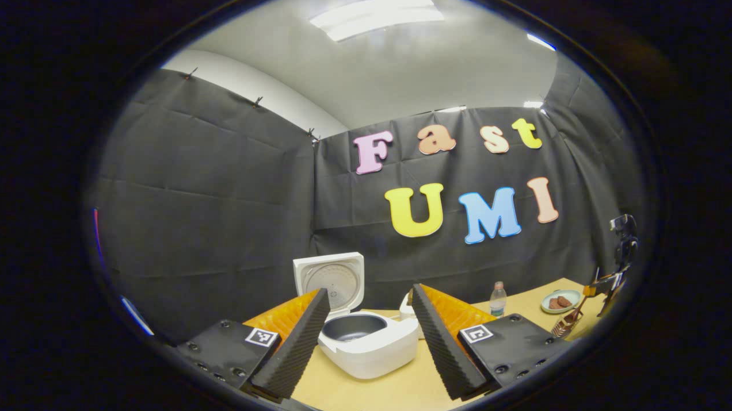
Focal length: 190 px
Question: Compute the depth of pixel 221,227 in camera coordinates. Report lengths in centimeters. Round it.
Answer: About 69 centimeters.

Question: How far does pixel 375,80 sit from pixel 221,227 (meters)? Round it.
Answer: About 2.79 meters.

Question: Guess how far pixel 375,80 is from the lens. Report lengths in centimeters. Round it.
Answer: About 212 centimeters.

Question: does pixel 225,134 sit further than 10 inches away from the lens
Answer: Yes.

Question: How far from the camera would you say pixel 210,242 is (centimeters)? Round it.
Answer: About 61 centimeters.

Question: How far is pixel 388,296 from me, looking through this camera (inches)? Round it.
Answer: About 38 inches.

